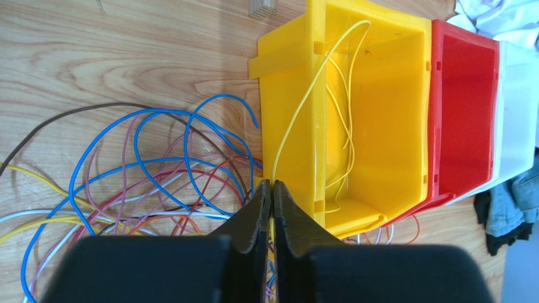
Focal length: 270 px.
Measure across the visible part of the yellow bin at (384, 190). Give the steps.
Physical size ≈ 12.8 cm
Edges: (261, 116), (426, 120)
Size in the image = √((426 − 261)² + (120 − 116)²) = 165 px
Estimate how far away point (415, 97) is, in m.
0.211
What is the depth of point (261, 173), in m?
0.226
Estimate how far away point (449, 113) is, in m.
0.296
